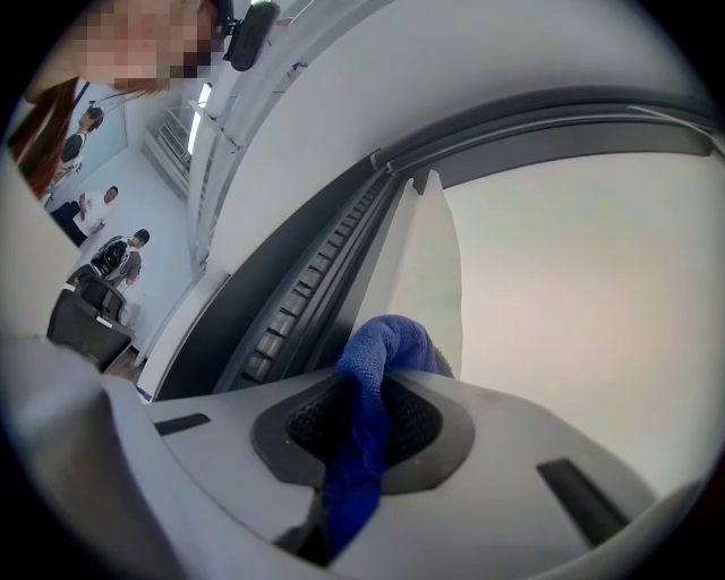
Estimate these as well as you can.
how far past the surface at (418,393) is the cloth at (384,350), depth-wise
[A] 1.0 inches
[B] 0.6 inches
[A] 1.0 inches
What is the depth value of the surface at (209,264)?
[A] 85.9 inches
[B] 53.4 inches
[B] 53.4 inches
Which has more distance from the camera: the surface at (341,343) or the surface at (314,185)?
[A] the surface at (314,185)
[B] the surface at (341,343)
[A] the surface at (314,185)
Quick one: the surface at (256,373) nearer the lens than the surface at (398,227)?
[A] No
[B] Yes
[B] Yes
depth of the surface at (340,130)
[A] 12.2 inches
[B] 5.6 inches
[A] 12.2 inches
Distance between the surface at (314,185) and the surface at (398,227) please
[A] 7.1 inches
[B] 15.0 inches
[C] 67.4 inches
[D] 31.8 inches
[B] 15.0 inches
